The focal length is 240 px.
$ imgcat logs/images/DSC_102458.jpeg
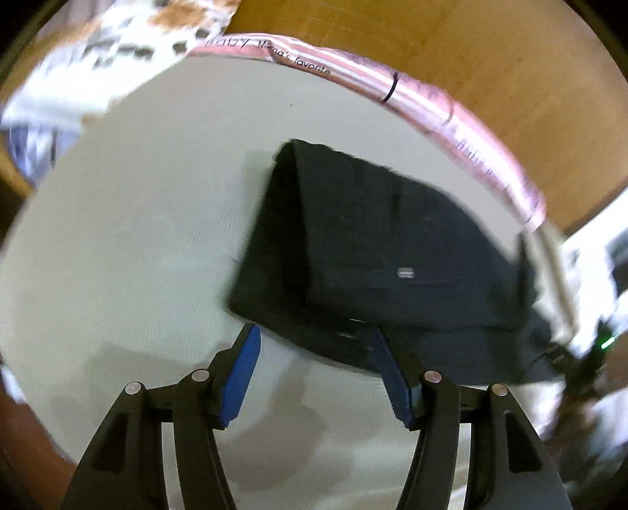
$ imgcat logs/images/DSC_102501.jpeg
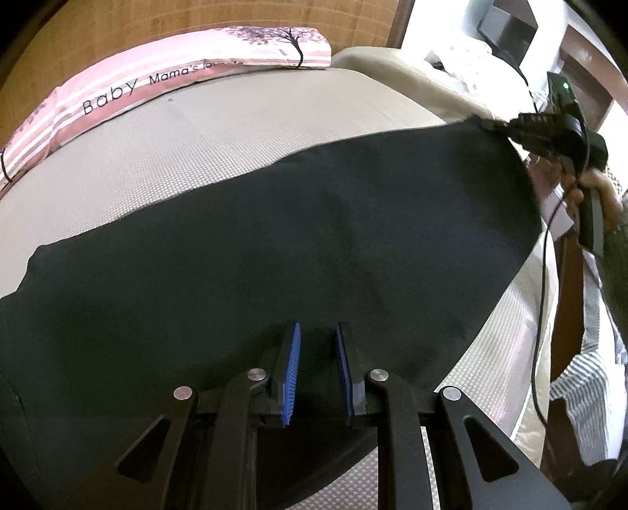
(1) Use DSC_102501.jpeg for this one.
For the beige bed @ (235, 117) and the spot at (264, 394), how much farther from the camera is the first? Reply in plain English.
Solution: The distance from the camera to the beige bed @ (235, 117) exceeds that to the spot at (264, 394) by 17.2 cm.
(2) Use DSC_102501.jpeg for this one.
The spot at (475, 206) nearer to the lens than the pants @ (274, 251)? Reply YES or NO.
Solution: NO
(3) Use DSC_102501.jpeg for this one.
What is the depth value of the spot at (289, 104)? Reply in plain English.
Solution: The distance between the lens and the spot at (289, 104) is 27.6 cm.
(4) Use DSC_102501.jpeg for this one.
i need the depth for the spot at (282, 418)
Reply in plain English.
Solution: From the lens, the spot at (282, 418) is about 6.0 cm away.
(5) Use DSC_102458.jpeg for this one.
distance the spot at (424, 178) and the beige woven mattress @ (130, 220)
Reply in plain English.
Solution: The spot at (424, 178) and the beige woven mattress @ (130, 220) sit about 39.4 cm from each other.
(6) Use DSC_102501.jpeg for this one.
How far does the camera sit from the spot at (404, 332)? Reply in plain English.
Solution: The spot at (404, 332) lies at roughly 13.9 cm from the camera.
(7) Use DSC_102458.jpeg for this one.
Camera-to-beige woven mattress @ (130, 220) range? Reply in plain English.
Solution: Looking through the camera, the beige woven mattress @ (130, 220) is about 15.3 cm away.
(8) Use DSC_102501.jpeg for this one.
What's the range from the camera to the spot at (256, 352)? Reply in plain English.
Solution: The picture puts the spot at (256, 352) at a depth of 12.0 cm.
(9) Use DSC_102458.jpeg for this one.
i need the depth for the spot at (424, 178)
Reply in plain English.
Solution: Seen from the camera, the spot at (424, 178) lies at a depth of 34.4 cm.
